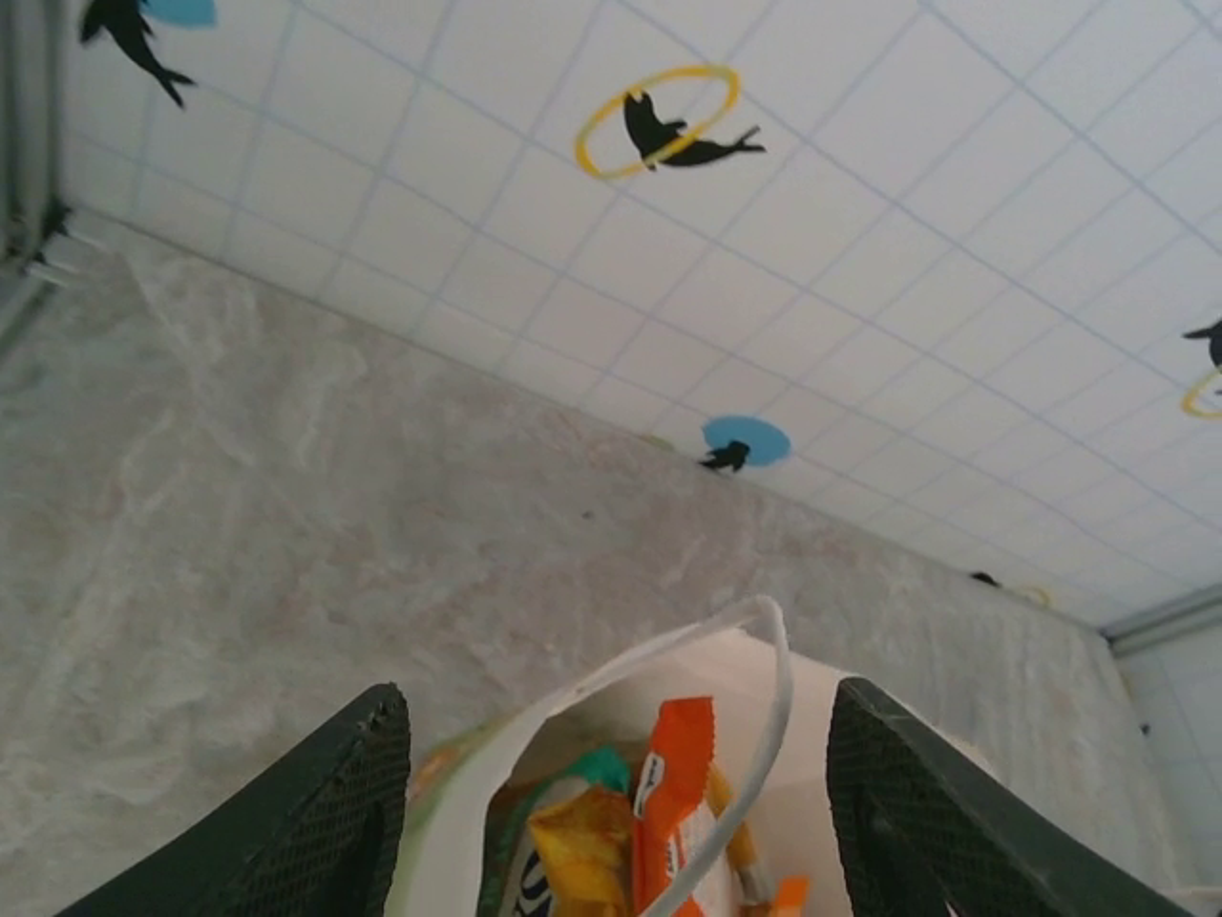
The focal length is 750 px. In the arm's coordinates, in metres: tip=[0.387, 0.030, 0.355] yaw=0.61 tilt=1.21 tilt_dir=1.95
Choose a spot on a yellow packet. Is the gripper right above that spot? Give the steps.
Yellow packet: pixel (575, 841)
Spot straight below the gripper: below the picture
Offset right in the picture ≈ 0.070 m
Offset up in the picture ≈ 0.017 m
Picture right, in the arm's axes = (cos(yaw), sin(yaw)) = (cos(0.61), sin(0.61)) = (0.820, 0.573)
Picture up, in the arm's axes = (-sin(yaw), cos(yaw)) = (-0.573, 0.820)
Move = offset right * picture right + offset up * picture up = 0.070 * (0.820, 0.573) + 0.017 * (-0.573, 0.820) = (0.048, 0.054) m
Goal = tip + move = (0.387, 0.030) + (0.048, 0.054) = (0.435, 0.084) m
Length of the move = sqrt(0.048^2 + 0.054^2) = 0.072 m
Lined up (within 0.02 m)? 0.072 >= 0.02, so no
